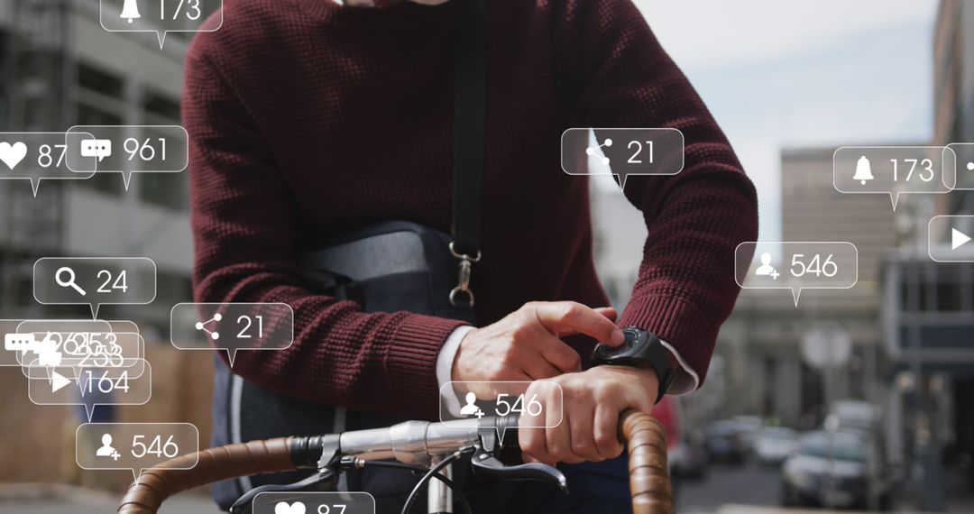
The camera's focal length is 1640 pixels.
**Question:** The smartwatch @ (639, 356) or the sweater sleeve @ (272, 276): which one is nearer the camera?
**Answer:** smartwatch

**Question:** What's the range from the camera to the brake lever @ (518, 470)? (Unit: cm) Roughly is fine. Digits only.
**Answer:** 126

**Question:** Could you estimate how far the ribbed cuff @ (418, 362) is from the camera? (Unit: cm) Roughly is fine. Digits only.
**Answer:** 139

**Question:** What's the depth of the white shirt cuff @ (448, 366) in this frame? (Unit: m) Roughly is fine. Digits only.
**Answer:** 1.38

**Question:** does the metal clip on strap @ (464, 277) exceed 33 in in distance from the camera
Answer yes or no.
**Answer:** yes

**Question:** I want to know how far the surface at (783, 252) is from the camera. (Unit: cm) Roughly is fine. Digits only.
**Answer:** 158

